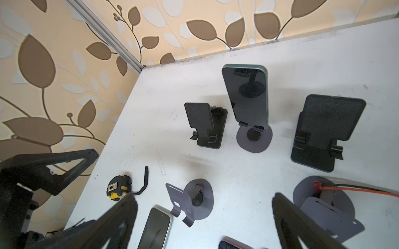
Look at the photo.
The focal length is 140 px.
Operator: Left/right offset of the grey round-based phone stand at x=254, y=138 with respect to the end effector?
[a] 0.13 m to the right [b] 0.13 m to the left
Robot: a
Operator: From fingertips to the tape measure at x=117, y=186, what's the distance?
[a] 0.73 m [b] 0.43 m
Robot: b
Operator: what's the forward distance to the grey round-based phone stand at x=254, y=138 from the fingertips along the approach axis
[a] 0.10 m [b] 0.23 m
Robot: b
